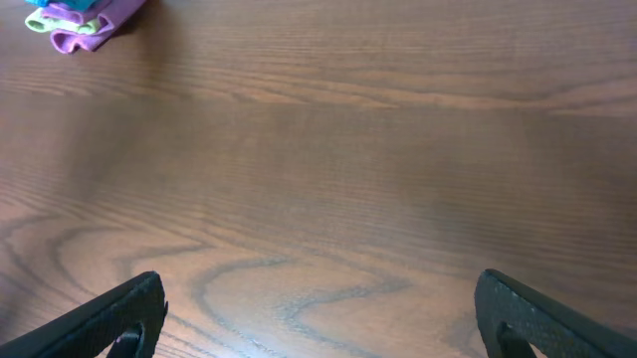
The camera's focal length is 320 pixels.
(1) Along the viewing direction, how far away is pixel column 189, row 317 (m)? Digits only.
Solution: 0.303
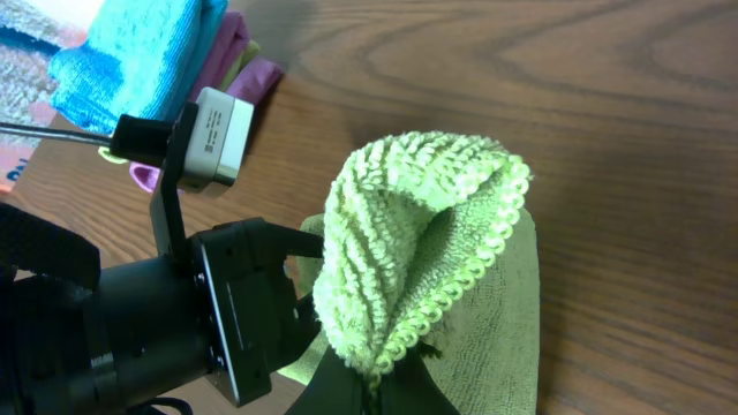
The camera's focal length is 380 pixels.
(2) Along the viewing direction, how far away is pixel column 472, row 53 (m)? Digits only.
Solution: 0.275
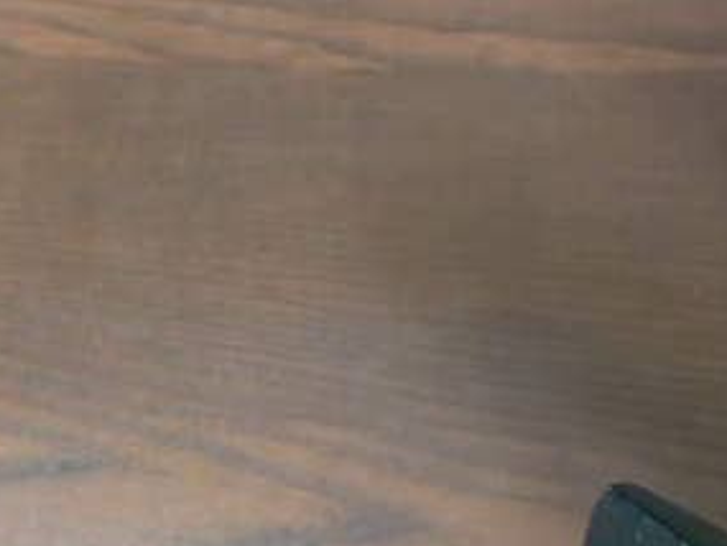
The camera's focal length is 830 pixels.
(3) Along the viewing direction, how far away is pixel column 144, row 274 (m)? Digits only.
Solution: 0.322
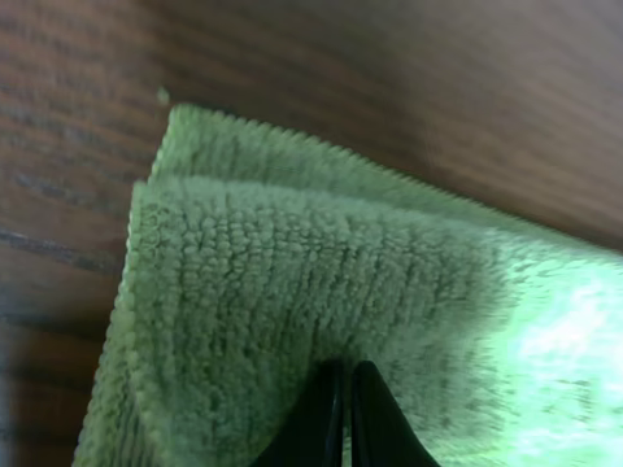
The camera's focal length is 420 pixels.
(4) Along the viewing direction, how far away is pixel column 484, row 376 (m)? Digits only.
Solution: 0.111
